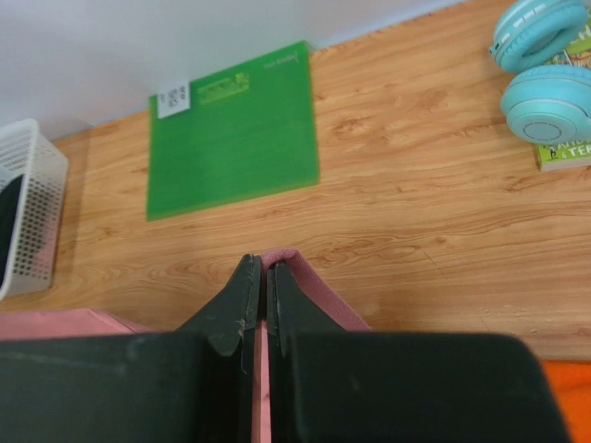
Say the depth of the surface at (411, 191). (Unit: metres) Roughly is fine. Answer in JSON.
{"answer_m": 0.52}
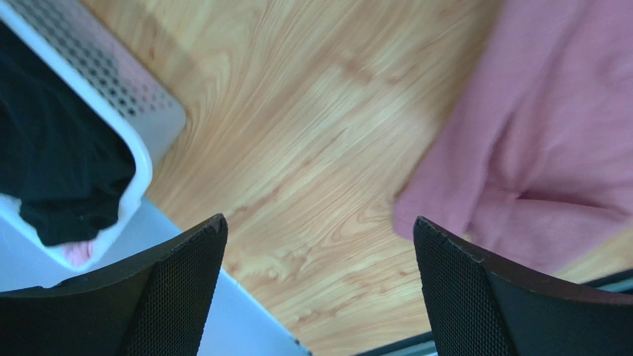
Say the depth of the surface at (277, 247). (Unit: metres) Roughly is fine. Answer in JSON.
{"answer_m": 0.40}
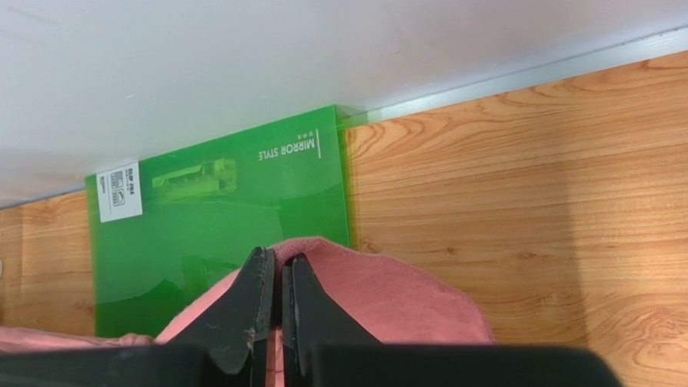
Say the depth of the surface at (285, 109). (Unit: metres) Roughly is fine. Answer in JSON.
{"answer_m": 0.37}
